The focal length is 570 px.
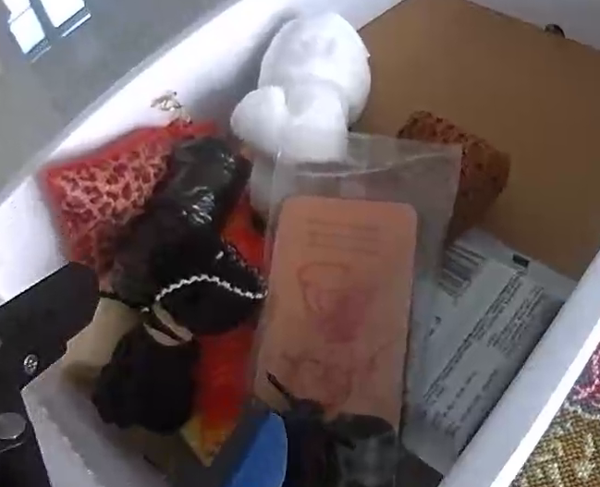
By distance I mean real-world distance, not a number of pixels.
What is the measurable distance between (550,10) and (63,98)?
5.351 feet

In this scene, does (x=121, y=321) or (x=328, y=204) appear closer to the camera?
(x=328, y=204)

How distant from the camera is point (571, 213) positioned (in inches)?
12.54

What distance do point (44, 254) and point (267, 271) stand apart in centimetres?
16.3

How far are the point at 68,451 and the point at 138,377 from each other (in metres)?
0.06

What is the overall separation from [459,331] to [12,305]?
21.0cm

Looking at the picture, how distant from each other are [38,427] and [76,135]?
17.9 centimetres

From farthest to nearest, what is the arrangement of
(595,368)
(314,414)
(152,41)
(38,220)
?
(152,41), (38,220), (595,368), (314,414)

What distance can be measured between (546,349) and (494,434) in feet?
0.12

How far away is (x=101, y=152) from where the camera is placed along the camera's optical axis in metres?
0.33

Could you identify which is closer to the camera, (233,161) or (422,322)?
(422,322)

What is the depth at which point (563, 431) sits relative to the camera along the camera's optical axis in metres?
0.26

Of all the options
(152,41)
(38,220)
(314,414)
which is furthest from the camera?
(152,41)

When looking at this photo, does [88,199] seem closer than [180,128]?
Yes

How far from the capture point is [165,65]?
0.35 m

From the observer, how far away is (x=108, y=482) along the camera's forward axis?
0.21 meters

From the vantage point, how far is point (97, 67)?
1735 mm

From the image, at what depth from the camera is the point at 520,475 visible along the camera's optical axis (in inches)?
9.87

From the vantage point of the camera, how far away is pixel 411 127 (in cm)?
31.8

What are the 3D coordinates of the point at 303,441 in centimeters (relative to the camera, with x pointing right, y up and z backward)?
(-0.1, -8.5, -24.0)

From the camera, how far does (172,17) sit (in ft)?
5.91

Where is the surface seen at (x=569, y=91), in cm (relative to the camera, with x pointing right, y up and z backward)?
(19.5, 11.6, -38.0)

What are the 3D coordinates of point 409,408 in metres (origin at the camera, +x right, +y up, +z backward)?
(0.049, -0.078, -0.258)
